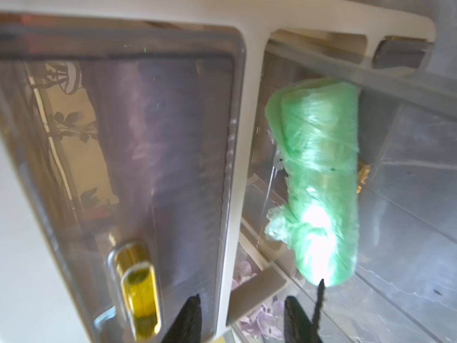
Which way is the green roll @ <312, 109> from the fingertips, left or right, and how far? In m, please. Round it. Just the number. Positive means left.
-0.04
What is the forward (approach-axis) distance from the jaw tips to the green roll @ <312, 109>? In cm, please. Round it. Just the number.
5
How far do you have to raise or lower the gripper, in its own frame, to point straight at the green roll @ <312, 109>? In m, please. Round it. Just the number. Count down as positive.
-0.06
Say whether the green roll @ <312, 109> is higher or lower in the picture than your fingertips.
higher
